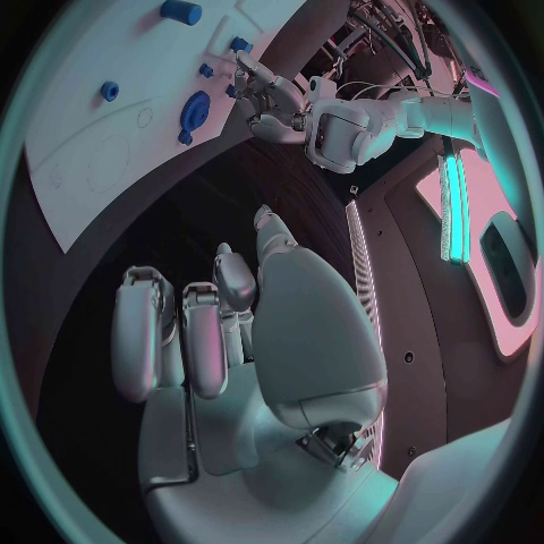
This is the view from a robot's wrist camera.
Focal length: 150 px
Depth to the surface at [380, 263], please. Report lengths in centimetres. Roughly 150 cm.
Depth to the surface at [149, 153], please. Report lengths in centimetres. Roughly 16 cm.
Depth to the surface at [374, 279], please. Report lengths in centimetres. Roughly 146 cm.
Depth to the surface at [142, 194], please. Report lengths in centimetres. Roughly 21 cm.
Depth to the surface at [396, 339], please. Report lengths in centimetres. Roughly 99 cm.
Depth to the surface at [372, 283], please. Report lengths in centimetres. Roughly 146 cm.
